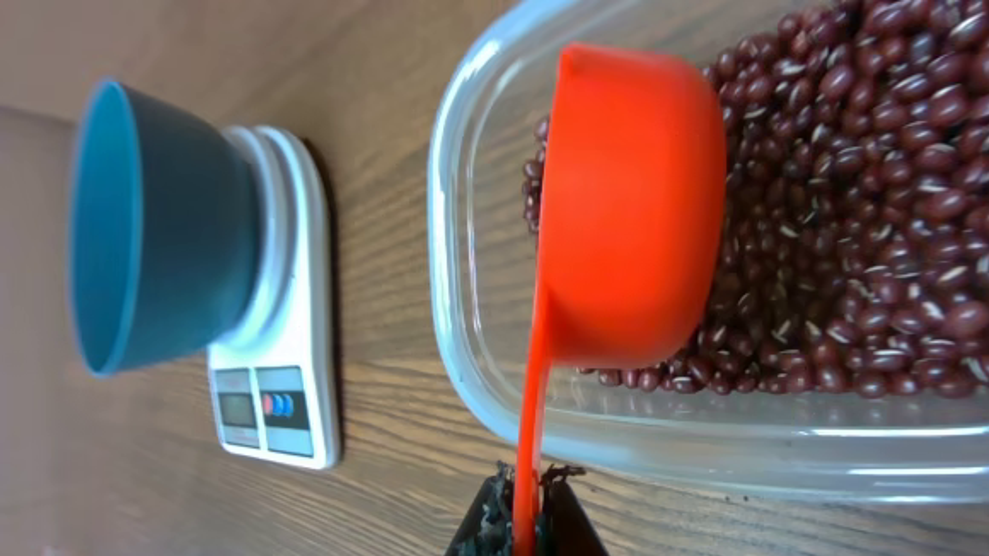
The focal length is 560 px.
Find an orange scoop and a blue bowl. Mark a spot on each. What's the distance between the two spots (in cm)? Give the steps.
Orange scoop: at (638, 147), depth: about 9.0 cm
Blue bowl: at (164, 196), depth: about 26.7 cm
Gap across the image: about 20.0 cm
Depth gap = 26.7 - 9.0 = 17.7 cm
Straight-line distance = sqrt(gap across the image^2 + depth gap^2) = sqrt(20.0^2 + 17.7^2) = 26.7 cm
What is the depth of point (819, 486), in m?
0.097
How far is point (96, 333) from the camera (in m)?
0.349
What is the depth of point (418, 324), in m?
0.286
